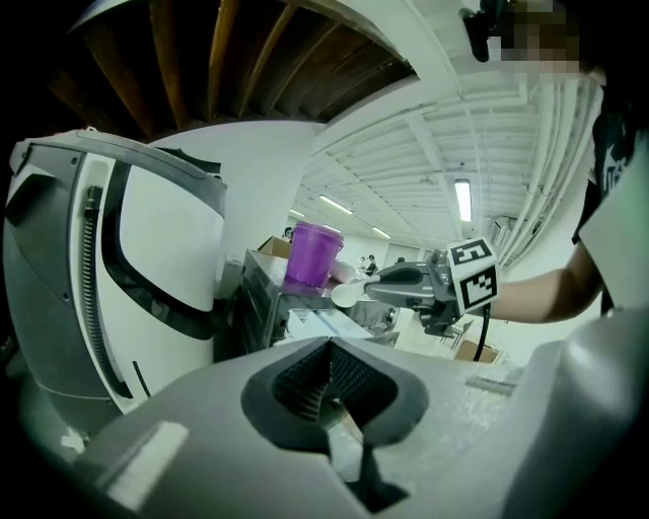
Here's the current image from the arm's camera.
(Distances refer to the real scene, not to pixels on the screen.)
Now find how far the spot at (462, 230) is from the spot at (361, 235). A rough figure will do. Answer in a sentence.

The distance from the spot at (361, 235) to the spot at (462, 230) is 3.3 meters.

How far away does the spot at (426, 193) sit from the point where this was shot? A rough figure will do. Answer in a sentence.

From where the picture was taken, the spot at (426, 193) is about 2.5 meters away.

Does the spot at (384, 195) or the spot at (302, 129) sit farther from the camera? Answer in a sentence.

Out of the spot at (384, 195) and the spot at (302, 129), the one further from the camera is the spot at (384, 195).

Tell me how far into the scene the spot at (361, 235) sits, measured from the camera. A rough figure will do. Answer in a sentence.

The range from the camera to the spot at (361, 235) is 5.6 meters.

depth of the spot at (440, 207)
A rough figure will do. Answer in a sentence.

The distance between the camera and the spot at (440, 207) comes out to 2.7 meters.

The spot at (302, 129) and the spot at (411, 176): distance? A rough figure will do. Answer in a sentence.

The vector from the spot at (302, 129) to the spot at (411, 176) has a length of 1.9 meters.

